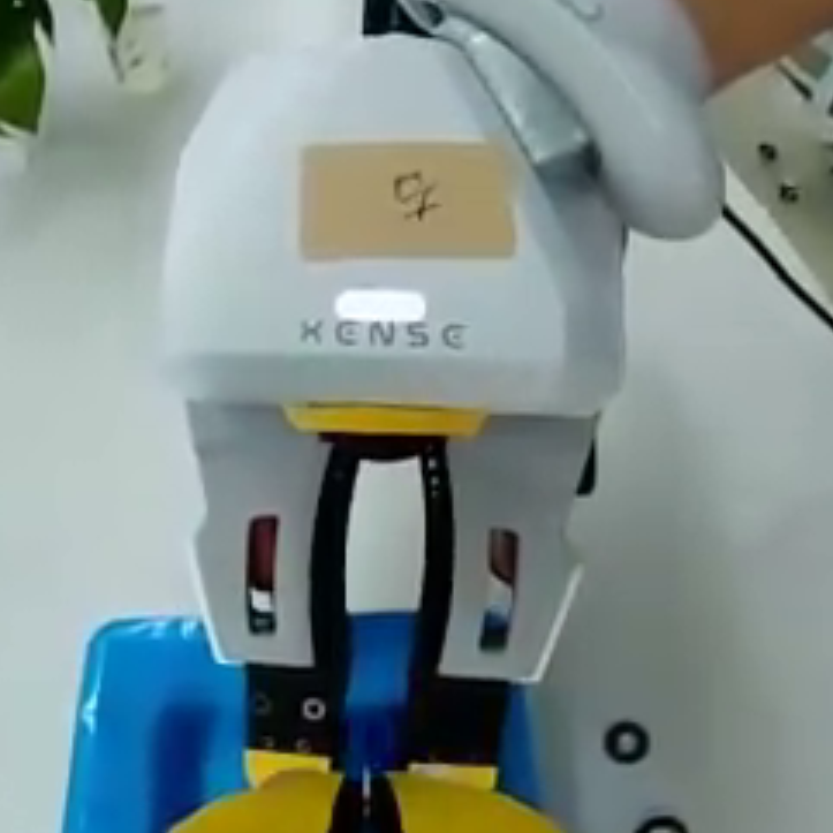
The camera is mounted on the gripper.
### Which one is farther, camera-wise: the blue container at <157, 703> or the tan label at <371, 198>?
My answer is the blue container.

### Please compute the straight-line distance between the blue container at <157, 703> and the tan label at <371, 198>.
Just about 7 in.

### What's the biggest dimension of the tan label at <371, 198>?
About 1 in, I think.

